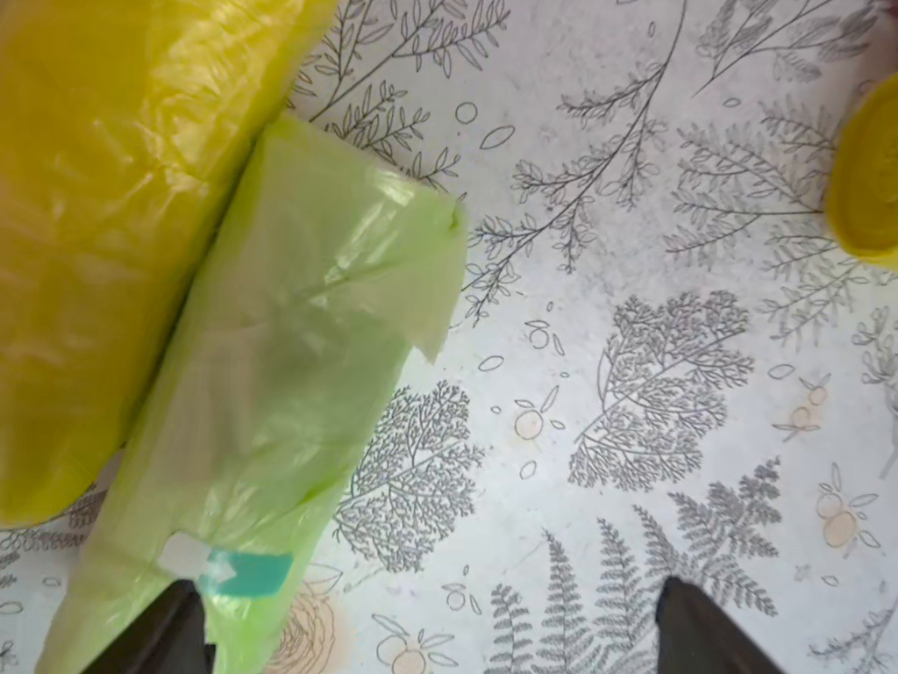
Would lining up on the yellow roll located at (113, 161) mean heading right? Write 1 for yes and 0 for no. 0
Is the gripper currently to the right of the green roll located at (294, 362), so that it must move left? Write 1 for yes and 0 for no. 1
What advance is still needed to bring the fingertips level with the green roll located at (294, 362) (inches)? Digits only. 1.7
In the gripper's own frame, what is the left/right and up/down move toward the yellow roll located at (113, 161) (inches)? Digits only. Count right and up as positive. -2.6, 2.1
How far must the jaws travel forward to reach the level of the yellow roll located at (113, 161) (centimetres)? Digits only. 5.1
